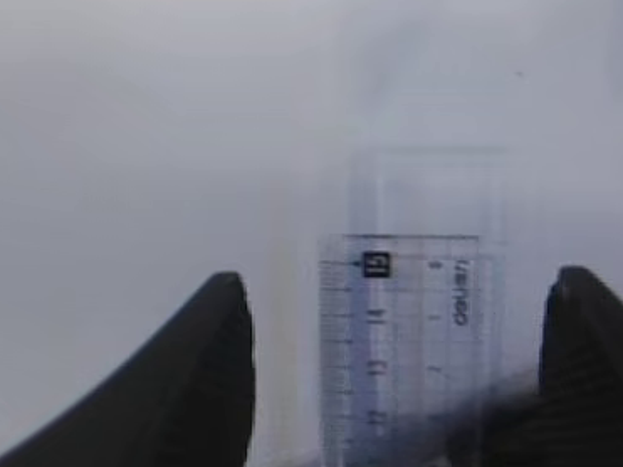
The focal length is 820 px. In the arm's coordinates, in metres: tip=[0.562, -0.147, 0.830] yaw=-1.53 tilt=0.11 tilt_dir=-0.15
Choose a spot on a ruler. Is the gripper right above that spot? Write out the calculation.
Ruler: pixel (402, 382)
Where the gripper would land: (385, 189)
Error right in the image ≈ 0.003 m
Error up in the image ≈ -0.039 m
Image right, in the arm's axes = (cos(yaw), sin(yaw)) = (cos(-1.53), sin(-1.53)) = (0.041, -0.999)
Image up, in the arm's axes = (-sin(yaw), cos(yaw)) = (0.999, 0.041)
Move = error right · image right + error up · image up = 0.003 · (0.041, -0.999) + (-0.039) · (0.999, 0.041) = (-0.039, -0.005) m
Goal = tip + move = (0.562, -0.147) + (-0.039, -0.005) = (0.523, -0.152) m
Distance to move = √((-0.039)² + (-0.005)²) = 0.039 m
Lined up (within 0.02 m)? 0.039 ≥ 0.02, so no
